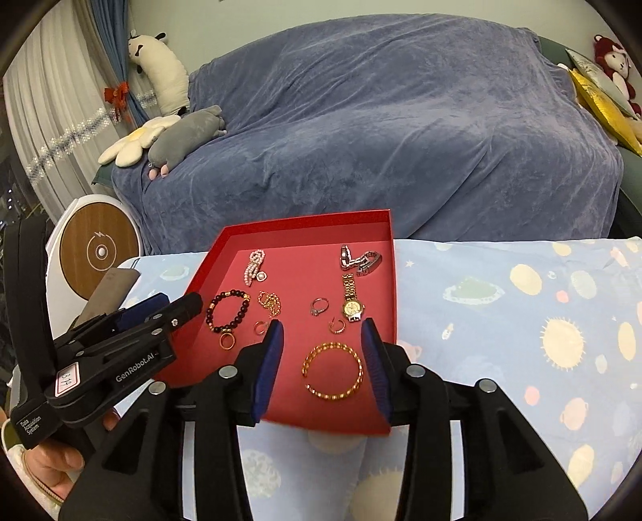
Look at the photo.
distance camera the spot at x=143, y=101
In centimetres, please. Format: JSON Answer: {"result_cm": 117.4}
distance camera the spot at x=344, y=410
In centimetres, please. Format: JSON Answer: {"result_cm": 18.4}
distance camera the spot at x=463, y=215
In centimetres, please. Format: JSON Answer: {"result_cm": 63.0}
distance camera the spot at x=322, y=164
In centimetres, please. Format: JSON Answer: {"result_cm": 67.8}
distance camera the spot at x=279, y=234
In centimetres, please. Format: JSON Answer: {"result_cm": 34.0}
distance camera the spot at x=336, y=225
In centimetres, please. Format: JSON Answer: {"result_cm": 31.4}
